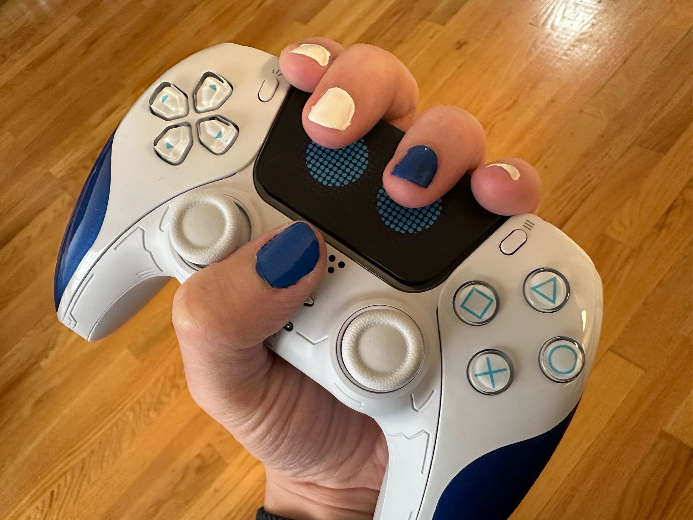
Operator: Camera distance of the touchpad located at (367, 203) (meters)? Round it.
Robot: 0.21 m
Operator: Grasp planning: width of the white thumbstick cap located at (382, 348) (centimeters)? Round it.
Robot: 2 cm
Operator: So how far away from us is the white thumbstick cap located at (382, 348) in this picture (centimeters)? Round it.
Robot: 19 cm
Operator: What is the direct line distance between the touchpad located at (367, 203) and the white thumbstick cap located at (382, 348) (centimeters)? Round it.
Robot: 4 cm
